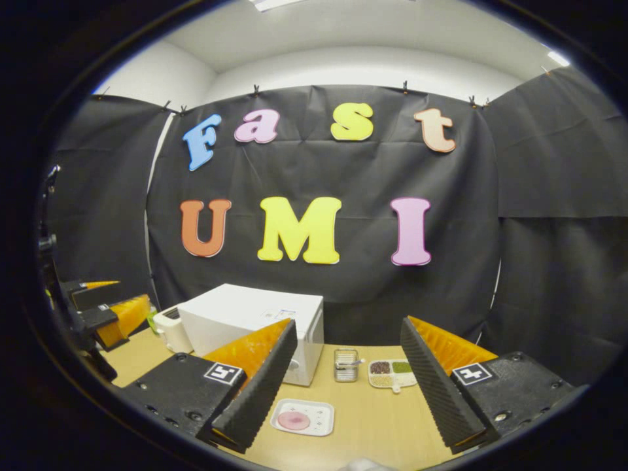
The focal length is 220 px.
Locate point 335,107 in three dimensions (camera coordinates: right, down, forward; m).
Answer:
(0.077, -0.676, 0.805)

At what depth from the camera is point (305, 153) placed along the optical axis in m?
0.836

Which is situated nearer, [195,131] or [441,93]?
[441,93]

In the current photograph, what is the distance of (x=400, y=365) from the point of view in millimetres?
535

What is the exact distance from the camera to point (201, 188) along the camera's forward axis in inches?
34.70

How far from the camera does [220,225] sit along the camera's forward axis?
33.80 inches

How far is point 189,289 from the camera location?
898 millimetres

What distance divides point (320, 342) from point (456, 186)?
885 millimetres

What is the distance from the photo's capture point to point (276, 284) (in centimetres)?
86.2

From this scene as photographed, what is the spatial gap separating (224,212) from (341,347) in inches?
31.46

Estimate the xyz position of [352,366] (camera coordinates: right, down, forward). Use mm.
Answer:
(104, 467, 531)

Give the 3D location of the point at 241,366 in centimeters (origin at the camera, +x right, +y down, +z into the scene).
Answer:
(-4.0, 7.5, 8.4)

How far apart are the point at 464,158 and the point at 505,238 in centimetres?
43.6

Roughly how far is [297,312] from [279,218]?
451 millimetres

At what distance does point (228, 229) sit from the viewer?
2.881ft

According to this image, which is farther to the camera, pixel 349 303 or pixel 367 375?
pixel 349 303

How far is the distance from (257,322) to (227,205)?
0.594 meters

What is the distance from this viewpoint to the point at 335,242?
0.827 m

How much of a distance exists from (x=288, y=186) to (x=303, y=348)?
2.253ft

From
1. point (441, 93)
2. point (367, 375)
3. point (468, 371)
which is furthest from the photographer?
point (441, 93)

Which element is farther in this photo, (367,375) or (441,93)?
(441,93)

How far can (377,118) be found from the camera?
30.33 inches

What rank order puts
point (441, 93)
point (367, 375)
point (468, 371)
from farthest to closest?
point (441, 93) > point (367, 375) > point (468, 371)
